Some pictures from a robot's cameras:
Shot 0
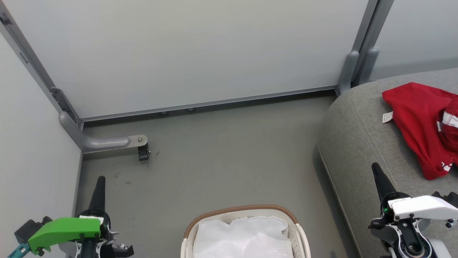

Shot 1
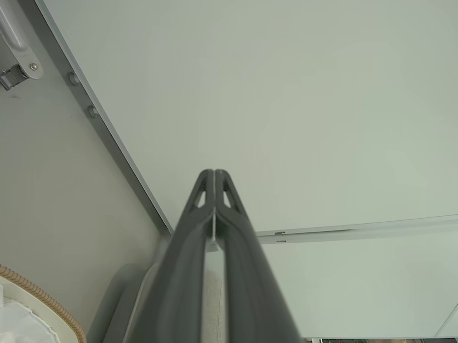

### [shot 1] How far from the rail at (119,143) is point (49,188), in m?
0.225 m

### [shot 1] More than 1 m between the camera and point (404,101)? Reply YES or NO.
NO

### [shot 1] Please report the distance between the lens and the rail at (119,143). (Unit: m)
0.672 m

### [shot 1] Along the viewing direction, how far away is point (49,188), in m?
0.508 m

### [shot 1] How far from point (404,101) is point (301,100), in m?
0.217 m

